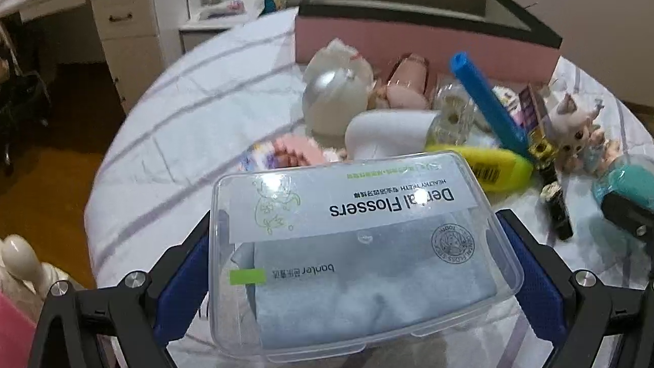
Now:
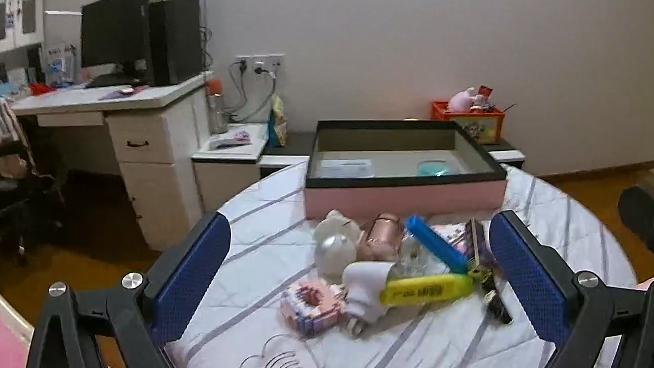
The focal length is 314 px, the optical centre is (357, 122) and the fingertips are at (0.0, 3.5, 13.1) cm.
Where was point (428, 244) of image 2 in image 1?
[479, 98]
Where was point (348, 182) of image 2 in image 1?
[358, 12]
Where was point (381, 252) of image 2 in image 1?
[407, 105]
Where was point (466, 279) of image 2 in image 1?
[526, 160]
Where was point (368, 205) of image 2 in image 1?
[385, 47]
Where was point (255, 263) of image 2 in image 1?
[215, 117]
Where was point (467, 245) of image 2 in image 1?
[525, 115]
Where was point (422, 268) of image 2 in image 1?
[463, 141]
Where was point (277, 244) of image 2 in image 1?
[251, 92]
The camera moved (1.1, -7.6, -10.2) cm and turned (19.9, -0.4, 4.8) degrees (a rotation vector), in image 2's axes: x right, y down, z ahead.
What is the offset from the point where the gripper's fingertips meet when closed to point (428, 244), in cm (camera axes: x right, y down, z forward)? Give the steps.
In image 1: (479, 98)
Lens distortion: small
Corrected for the turn = (479, 98) rotated by (-19.9, 0.4, -4.8) degrees = (487, 198)
Shift in x = 487 − 428 = 59 px
Pixels from centre = 487 − 357 = 130 px
Depth = (focal length × move right − pixels from centre × move ahead) / shift = (314 × 1.1 − 130 × (-10.2)) / 59 = (345.4 − (-1326)) / 59 = 1671.4 / 59 = 28.3 cm
Right of the camera ≈ 7.0 cm
Down from the camera ≈ 11.9 cm
Offset = (right, down, depth) − fingertips = (7.0, 11.9, 28.3) − (0.0, 3.5, 13.1) = (7.0, 8.4, 15.2) cm
Would the fingertips close on that exact spot? no
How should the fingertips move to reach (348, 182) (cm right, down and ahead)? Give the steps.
In image 1: (358, 12)
Lens distortion: too large to triangulate
Estimated depth ≈ 38.3 cm
Right of the camera ≈ -1.1 cm
Down from the camera ≈ 7.5 cm
Offset = (right, down, depth) − fingertips = (-1.1, 7.5, 38.3) − (0.0, 3.5, 13.1) = (-1.1, 4.0, 25.2) cm
Would the fingertips close on that exact spot? no
